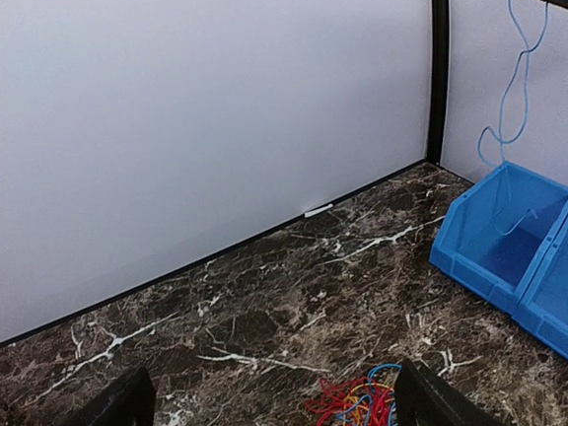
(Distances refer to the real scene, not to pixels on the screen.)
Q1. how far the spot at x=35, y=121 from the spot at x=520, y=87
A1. 848 mm

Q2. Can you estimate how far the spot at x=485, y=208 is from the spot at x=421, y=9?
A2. 444 mm

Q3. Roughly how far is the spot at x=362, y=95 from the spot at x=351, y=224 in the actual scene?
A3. 251 mm

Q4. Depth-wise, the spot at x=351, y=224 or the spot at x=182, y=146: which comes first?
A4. the spot at x=182, y=146

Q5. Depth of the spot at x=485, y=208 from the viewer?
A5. 511 mm

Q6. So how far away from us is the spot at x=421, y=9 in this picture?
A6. 603 mm

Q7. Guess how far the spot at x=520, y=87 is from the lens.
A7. 545 mm

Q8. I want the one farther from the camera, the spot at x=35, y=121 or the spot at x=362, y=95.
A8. the spot at x=362, y=95

